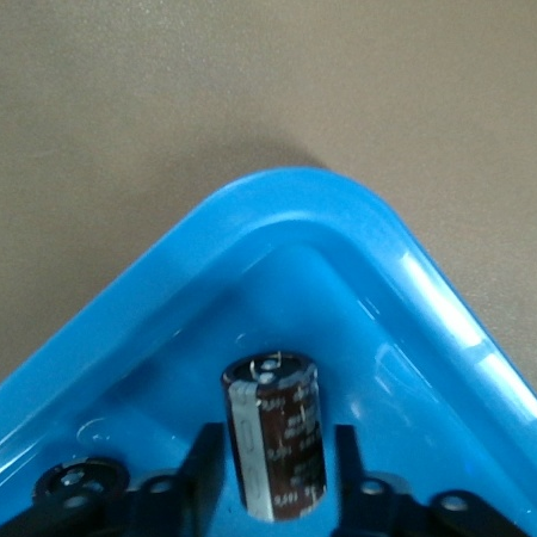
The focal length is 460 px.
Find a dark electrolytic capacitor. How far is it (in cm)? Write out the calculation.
Location: (276, 436)
Opposite edges: (266, 354), (290, 519)
Size in pixels = sqrt((290 - 266)**2 + (519 - 354)**2) = 167 px
Actual size ~ 5.2 cm
Distance from the camera = focal length * actual size / size in pixels = 460 * 5.2 / 167 = 14.3 cm
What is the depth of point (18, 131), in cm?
14.0
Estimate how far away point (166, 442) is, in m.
0.165
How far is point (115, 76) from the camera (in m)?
0.137
